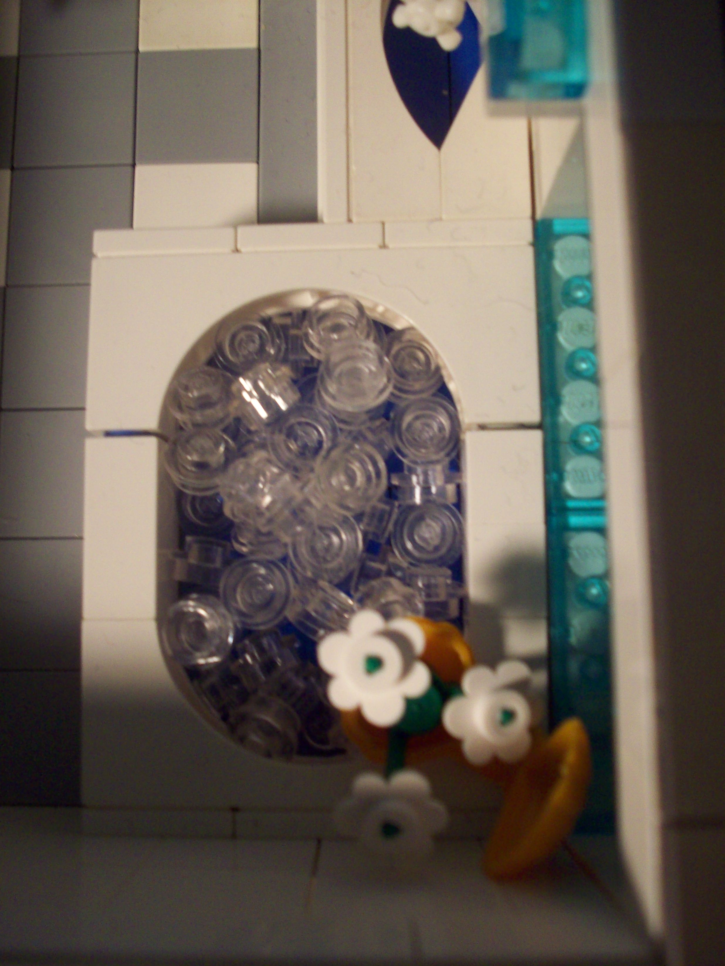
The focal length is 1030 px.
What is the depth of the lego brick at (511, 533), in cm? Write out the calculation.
Edges: (506, 429), (506, 657)
Real size ~ 2.5 cm
Apparent size = 657 - 429 = 228 px
Distance from the camera = focal length * real size / apparent size = 1030 * 2.5 / 228 = 11.3 cm
